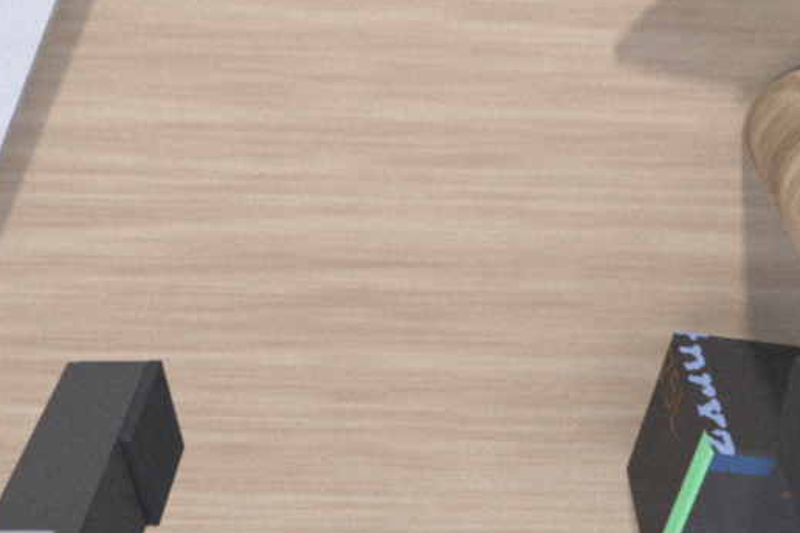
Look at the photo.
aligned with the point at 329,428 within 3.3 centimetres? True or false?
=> false
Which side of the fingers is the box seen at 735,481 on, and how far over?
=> 5.0 centimetres to the right
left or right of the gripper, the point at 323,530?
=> left
